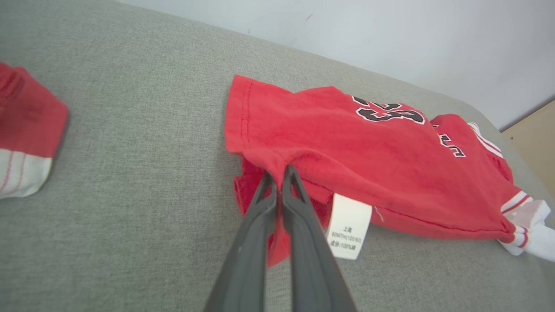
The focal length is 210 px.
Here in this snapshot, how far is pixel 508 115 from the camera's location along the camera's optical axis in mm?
974

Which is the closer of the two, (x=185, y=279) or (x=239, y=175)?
(x=185, y=279)

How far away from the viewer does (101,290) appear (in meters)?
0.10

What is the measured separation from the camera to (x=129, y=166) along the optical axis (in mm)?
131

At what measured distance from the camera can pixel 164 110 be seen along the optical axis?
0.16 meters

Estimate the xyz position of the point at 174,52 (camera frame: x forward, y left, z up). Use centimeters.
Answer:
(20.8, 10.0, 9.7)

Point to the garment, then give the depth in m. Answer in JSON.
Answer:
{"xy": [369, 152], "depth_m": 0.185}

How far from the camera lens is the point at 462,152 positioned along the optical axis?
9.82 inches

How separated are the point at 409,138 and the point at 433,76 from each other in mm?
666

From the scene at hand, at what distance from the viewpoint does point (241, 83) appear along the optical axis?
19.5 cm

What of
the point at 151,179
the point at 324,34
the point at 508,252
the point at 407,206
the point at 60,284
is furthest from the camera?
the point at 324,34

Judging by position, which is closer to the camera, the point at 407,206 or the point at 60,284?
the point at 60,284

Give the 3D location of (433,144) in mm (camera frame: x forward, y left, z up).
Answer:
(203, -154, 5)

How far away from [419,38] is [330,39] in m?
0.26

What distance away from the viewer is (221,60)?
0.740 feet

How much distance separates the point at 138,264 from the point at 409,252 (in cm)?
19.2

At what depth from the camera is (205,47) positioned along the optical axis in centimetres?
23.3

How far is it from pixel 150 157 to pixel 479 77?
1.03m
